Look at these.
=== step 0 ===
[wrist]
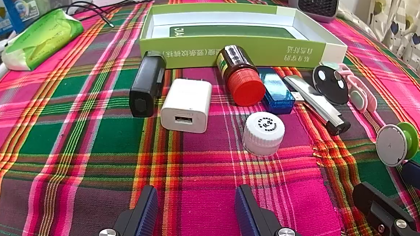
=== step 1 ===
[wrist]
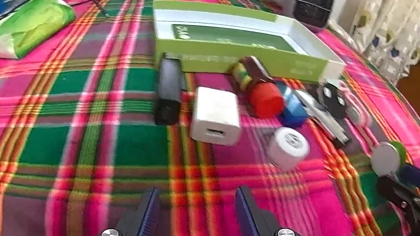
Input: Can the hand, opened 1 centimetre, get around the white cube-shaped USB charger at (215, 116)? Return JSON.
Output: {"estimate": false}
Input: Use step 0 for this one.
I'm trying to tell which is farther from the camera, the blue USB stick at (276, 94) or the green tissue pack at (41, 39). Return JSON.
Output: {"estimate": "green tissue pack"}
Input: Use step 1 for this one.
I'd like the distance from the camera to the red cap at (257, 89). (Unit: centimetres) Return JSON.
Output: {"estimate_cm": 17}
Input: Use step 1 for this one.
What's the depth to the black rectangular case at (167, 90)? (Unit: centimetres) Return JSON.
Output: {"estimate_cm": 15}
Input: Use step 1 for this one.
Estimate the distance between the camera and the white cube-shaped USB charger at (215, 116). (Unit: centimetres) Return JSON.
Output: {"estimate_cm": 15}
